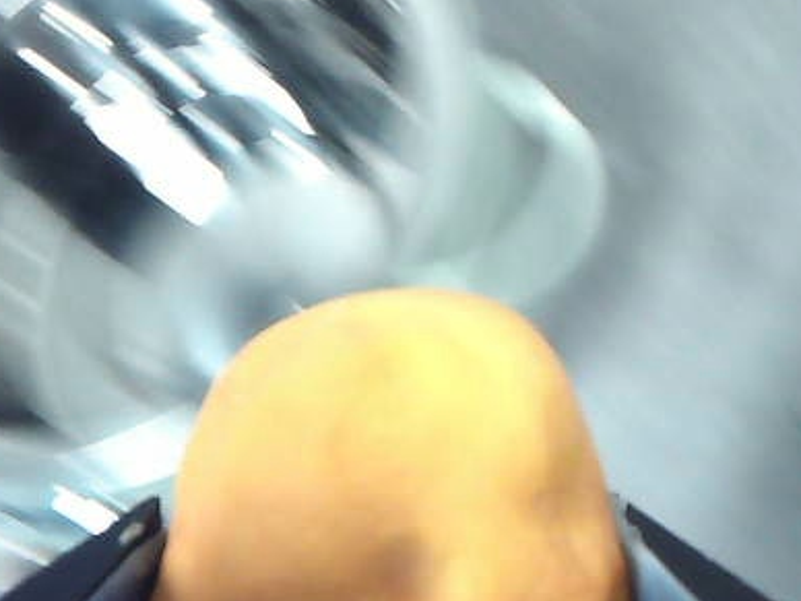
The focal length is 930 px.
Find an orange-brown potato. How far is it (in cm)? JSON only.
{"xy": [393, 566], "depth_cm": 9.3}
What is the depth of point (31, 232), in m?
0.388
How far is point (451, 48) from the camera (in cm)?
25.6
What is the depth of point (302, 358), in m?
0.108
